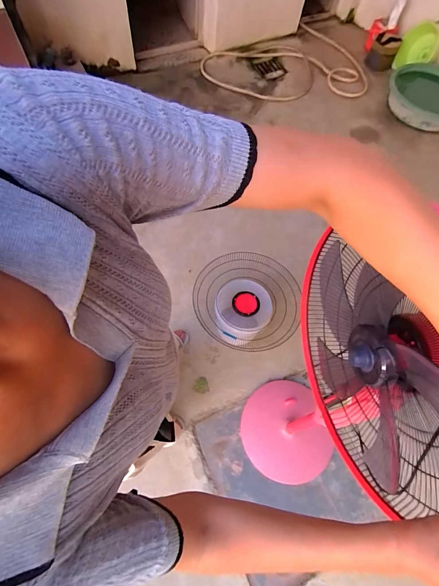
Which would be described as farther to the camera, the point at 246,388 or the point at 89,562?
the point at 246,388

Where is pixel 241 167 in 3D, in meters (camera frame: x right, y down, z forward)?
(0.017, -0.100, 0.234)

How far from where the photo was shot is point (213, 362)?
1504mm

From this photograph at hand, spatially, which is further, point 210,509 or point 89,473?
point 210,509

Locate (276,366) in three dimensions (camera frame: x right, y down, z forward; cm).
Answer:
(28.8, 36.8, 146.8)

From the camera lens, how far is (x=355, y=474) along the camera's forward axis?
1.831 ft

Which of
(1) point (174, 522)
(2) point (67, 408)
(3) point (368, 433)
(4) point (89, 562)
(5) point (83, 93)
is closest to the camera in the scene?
(5) point (83, 93)

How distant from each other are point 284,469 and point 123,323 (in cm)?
120.1

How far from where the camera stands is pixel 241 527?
356 mm

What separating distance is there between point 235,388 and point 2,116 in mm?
1396

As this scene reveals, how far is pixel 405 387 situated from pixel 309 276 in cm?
29.6

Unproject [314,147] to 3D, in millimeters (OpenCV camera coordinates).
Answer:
(82, -126, 253)

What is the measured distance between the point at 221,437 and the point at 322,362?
792 mm

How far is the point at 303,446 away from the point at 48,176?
1334mm

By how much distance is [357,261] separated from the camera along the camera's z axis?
587 mm

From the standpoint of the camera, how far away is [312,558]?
12.94 inches

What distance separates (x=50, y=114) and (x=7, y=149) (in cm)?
3.2

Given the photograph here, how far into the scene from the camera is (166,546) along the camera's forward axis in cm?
28.9

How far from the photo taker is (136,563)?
0.870ft

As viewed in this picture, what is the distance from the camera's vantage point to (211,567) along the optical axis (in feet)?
1.129

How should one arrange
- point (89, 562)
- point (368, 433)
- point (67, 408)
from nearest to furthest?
point (67, 408)
point (89, 562)
point (368, 433)

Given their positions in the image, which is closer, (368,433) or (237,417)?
(368,433)

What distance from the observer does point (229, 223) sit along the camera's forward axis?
1892 mm
